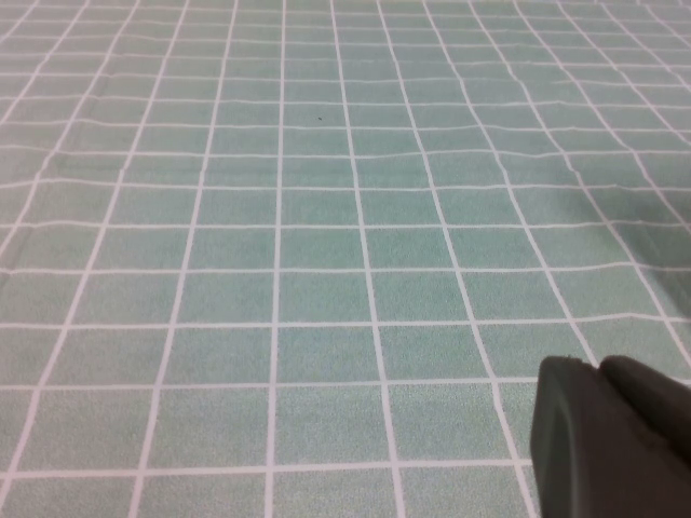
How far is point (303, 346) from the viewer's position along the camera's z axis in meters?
0.296

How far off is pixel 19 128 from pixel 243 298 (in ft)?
0.741

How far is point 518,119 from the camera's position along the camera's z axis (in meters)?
0.480

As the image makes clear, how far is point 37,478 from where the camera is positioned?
0.240 m

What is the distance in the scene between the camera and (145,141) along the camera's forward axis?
1.408ft

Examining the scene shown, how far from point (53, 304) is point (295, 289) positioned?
4.46 inches

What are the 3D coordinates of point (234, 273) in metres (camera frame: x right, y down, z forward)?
(-0.055, 0.000, 0.333)

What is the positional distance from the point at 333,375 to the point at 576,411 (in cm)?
21.2

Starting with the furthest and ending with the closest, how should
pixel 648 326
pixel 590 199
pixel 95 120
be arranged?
1. pixel 95 120
2. pixel 590 199
3. pixel 648 326

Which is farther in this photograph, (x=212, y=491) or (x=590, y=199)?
(x=590, y=199)

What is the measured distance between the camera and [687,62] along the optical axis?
1.907 ft

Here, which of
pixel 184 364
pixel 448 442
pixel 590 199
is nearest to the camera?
pixel 448 442

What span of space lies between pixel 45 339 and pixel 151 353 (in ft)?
0.157

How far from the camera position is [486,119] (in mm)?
478

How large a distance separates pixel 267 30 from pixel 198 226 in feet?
0.973

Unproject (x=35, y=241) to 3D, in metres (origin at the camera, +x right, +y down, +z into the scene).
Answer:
(-0.160, -0.017, 0.345)

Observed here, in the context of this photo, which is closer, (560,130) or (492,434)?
(492,434)

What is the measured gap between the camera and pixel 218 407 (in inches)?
10.55

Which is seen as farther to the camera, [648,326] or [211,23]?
[211,23]

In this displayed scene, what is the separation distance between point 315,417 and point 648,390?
0.621 feet

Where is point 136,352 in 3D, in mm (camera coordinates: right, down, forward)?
(-90, 34, 289)

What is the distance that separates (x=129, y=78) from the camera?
1.640 feet

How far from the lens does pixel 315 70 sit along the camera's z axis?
529mm
